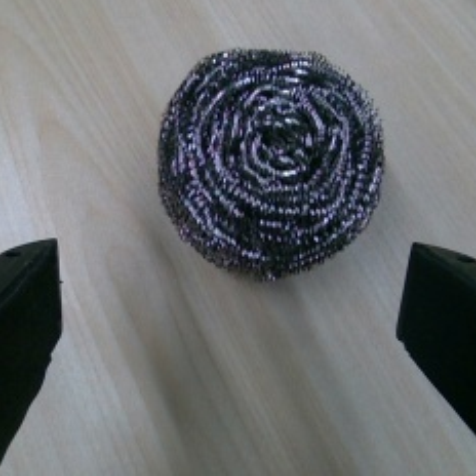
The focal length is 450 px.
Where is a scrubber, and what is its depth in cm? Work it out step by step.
Location: (271, 163)
Edge pixels: (270, 52), (270, 278)
Span in pixels = 278 - 52 = 226 px
Physical span: about 5.9 cm
Distance = focal length * physical span / span in pixels = 450 * 5.9 / 226 = 11.7 cm
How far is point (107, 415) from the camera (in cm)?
13.6
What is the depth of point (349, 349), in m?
0.14
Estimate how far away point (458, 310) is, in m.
0.08
